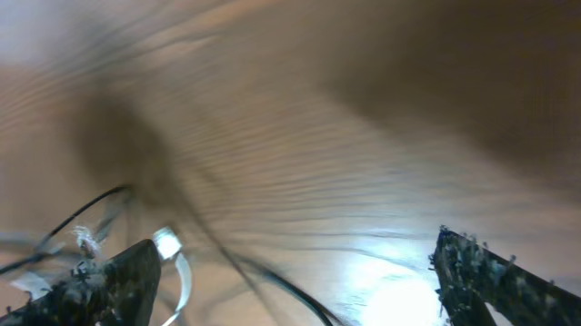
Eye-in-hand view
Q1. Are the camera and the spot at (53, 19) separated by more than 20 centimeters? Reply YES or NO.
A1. YES.

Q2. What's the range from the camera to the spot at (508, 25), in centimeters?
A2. Maybe 13.4 centimeters.

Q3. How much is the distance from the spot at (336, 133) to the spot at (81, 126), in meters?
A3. Approximately 0.320 meters.

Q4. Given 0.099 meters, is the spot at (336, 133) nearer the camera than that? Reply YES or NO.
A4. NO.

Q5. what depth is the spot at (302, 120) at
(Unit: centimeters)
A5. Approximately 19.2 centimeters.

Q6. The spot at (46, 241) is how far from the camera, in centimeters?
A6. Looks like 41.3 centimeters.

